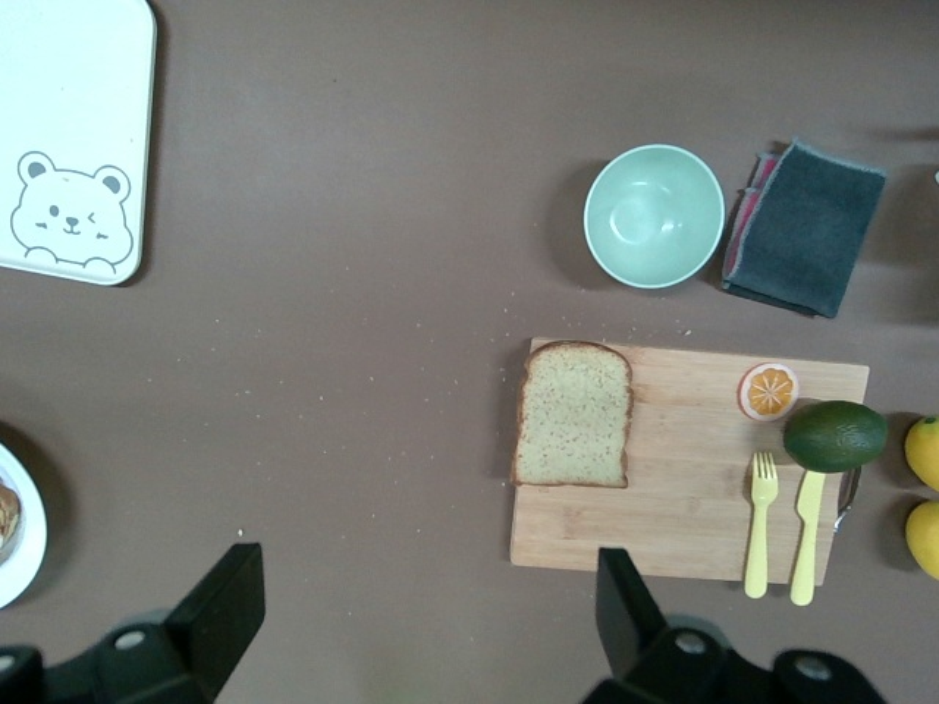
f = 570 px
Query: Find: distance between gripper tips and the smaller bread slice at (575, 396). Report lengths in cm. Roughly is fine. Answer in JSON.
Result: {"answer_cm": 38}
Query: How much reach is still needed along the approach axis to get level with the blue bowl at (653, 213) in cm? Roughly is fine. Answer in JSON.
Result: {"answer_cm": 37}
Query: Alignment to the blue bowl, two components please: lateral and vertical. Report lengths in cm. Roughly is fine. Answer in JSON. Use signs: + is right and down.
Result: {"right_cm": 18, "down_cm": -15}
